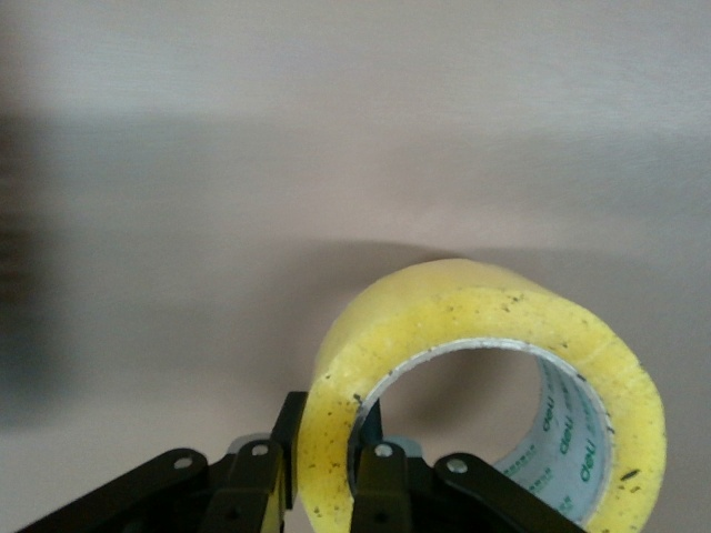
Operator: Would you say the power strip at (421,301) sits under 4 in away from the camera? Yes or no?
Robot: power strip not found
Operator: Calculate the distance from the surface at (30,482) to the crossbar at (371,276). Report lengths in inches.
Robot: not found
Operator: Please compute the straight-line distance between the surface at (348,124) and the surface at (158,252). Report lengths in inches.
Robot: 4.3
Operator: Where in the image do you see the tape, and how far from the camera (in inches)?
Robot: (478,378), 8.7 in
